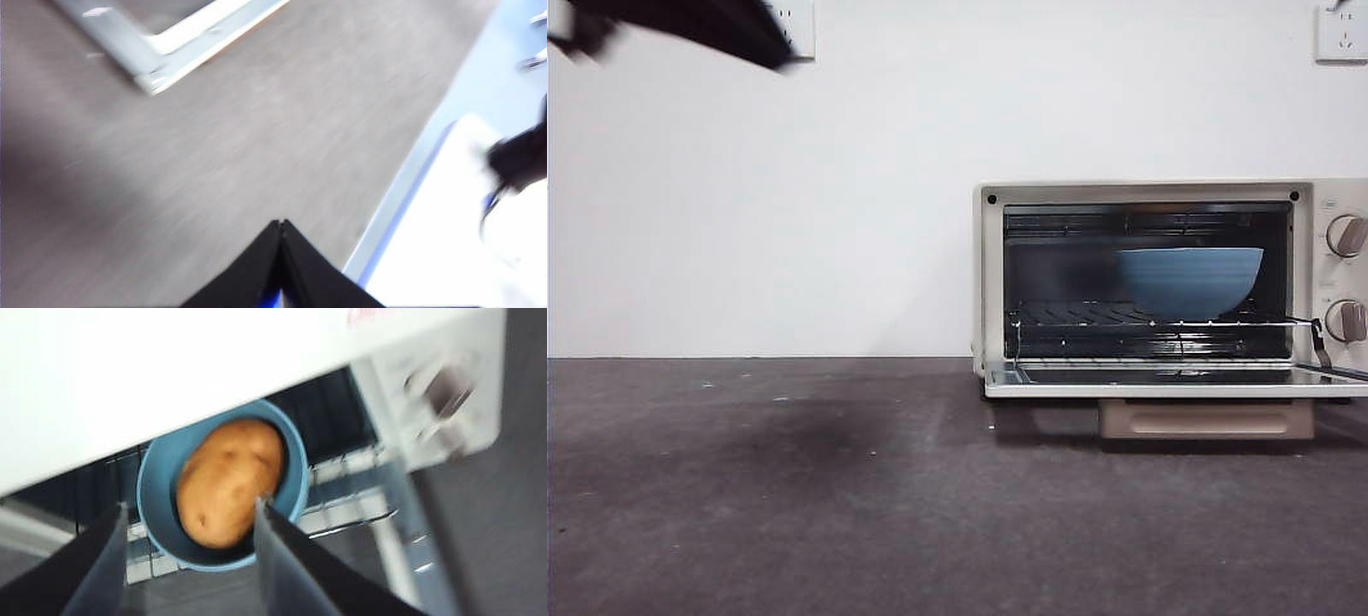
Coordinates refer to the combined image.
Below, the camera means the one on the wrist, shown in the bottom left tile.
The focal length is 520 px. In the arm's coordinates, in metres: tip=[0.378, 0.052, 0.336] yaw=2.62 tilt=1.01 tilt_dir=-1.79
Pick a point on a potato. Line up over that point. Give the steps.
Potato: at (231, 482)
Where the gripper would land: (309, 610)
Offset right in the picture ≈ -0.054 m
Offset up in the picture ≈ 0.095 m
Picture right, in the arm's axes = (cos(yaw), sin(yaw)) = (cos(2.62), sin(2.62)) = (-0.867, 0.498)
Picture up, in the arm's axes = (-sin(yaw), cos(yaw)) = (-0.498, -0.867)
Move = offset right · picture right + offset up · picture up = -0.054 · (-0.867, 0.498) + 0.095 · (-0.498, -0.867) = (0.000, -0.109) m
Target = tip + move = (0.378, 0.052) + (0.000, -0.109) = (0.378, -0.057) m
Distance to move = √(0.000² + (-0.109)²) = 0.109 m
Lined up already (within 0.02 m)? 0.109 ≥ 0.02, so no
